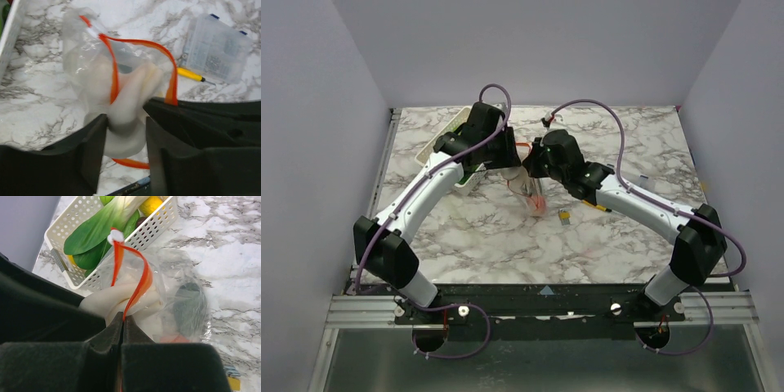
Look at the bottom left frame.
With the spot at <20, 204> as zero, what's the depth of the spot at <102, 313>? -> -35.4 centimetres
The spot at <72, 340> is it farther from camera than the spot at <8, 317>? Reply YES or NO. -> YES
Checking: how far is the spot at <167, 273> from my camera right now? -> 35.7 centimetres
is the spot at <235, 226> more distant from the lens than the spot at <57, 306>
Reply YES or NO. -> YES
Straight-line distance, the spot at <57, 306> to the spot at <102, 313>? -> 5.4 centimetres
